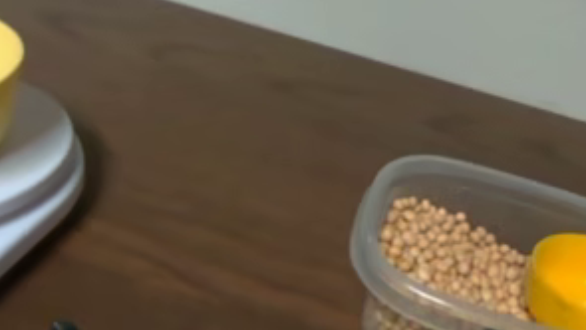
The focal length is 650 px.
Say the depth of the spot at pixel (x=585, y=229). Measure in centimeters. Looks like 32.3 centimeters.
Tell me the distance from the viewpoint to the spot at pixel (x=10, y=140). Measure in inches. Estimated at 13.9 inches.
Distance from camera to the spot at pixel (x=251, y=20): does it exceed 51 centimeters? yes
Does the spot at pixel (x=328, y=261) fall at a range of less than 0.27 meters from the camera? no
